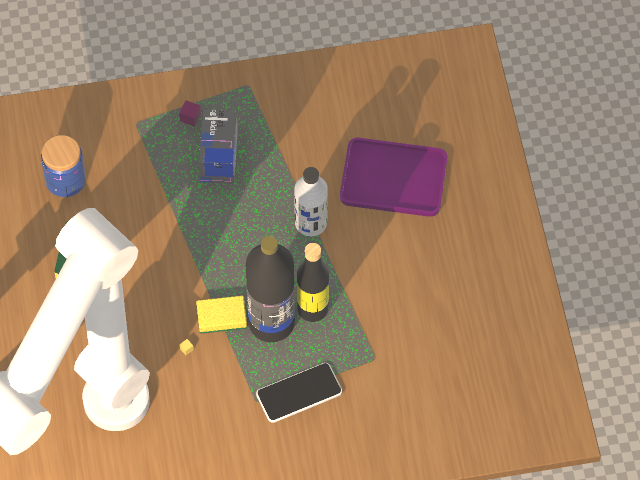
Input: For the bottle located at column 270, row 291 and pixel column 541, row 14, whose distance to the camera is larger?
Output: pixel column 541, row 14
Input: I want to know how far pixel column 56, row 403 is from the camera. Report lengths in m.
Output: 4.78 m
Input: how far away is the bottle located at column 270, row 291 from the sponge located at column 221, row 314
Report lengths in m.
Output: 0.21 m
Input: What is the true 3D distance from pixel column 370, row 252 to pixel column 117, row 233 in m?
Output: 0.82 m
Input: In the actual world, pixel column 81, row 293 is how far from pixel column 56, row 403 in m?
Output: 0.62 m
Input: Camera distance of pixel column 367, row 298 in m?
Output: 4.89 m
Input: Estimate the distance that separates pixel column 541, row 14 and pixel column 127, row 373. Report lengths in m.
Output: 1.99 m
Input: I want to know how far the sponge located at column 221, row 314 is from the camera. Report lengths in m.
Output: 4.84 m
